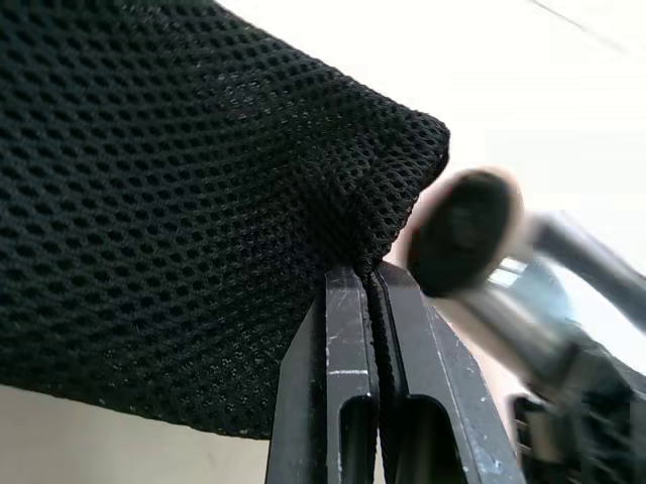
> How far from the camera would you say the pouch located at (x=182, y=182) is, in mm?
88mm
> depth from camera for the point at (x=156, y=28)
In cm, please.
8.4cm
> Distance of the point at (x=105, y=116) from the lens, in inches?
3.2in
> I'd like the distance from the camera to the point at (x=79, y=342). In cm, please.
7.2cm
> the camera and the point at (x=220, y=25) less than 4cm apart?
No
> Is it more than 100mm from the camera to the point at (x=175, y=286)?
No
